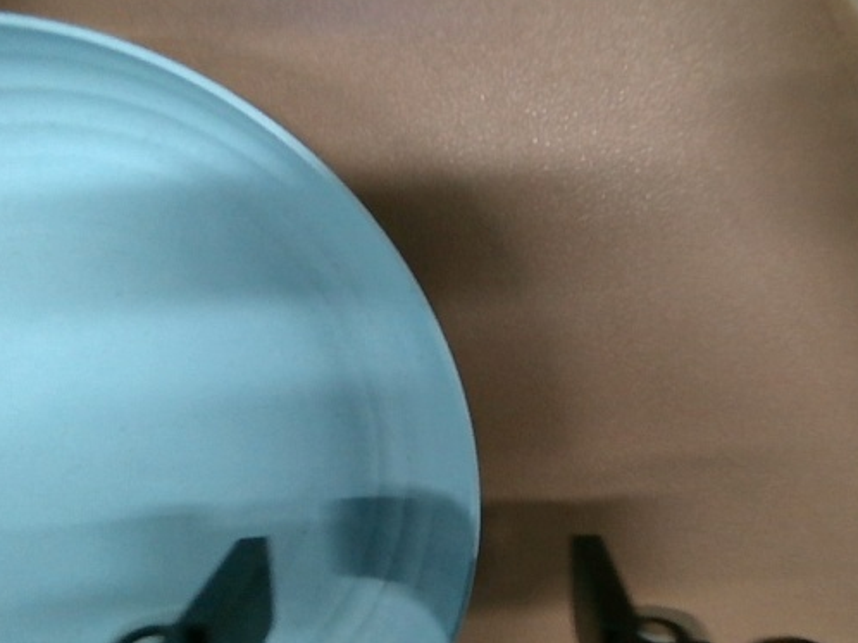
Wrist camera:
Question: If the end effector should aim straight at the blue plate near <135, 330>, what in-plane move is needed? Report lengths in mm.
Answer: Left by 68 millimetres and up by 56 millimetres.

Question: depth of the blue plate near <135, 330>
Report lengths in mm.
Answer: 158 millimetres.

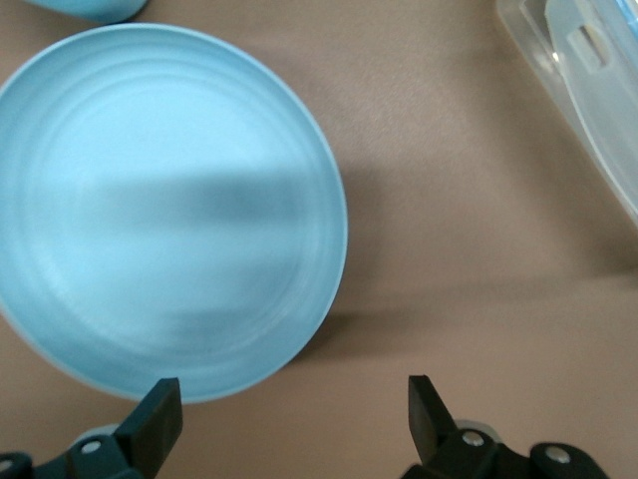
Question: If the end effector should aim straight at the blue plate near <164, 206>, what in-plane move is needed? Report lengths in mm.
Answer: Left by 79 millimetres and up by 73 millimetres.

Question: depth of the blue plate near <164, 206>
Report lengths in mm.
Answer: 221 millimetres.

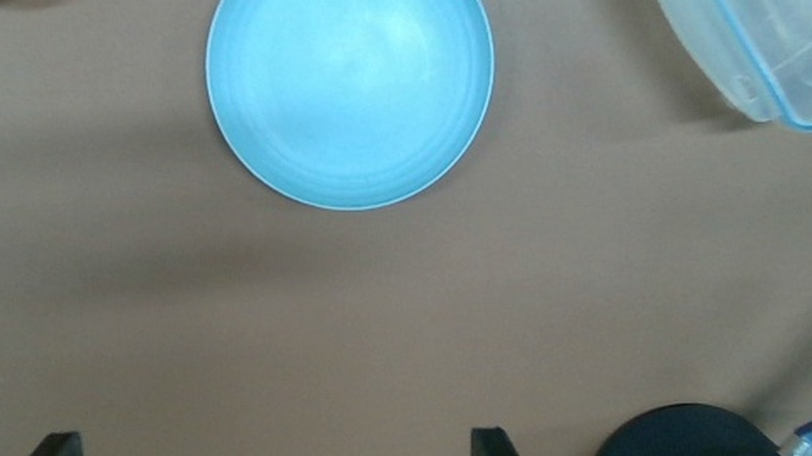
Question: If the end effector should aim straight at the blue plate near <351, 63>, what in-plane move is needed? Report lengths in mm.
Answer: Right by 35 millimetres and up by 121 millimetres.

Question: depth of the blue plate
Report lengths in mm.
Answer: 474 millimetres.

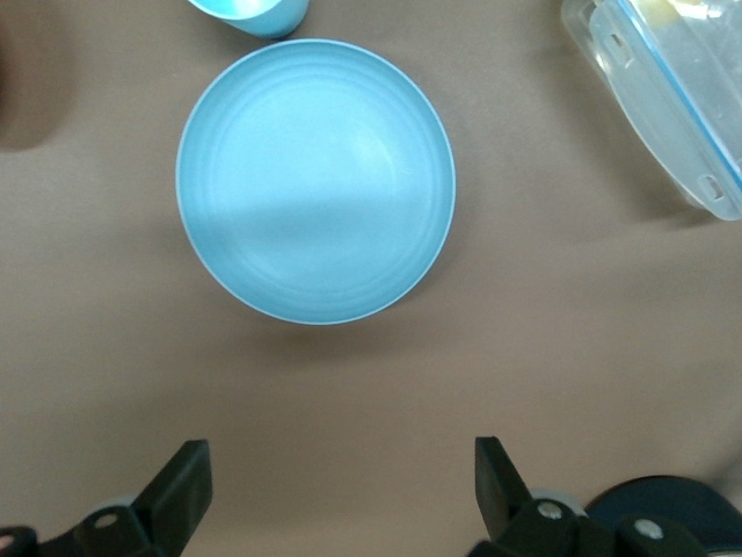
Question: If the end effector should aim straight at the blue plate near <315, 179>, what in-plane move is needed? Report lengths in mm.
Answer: Left by 31 millimetres and up by 115 millimetres.

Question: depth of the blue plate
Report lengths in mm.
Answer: 339 millimetres.

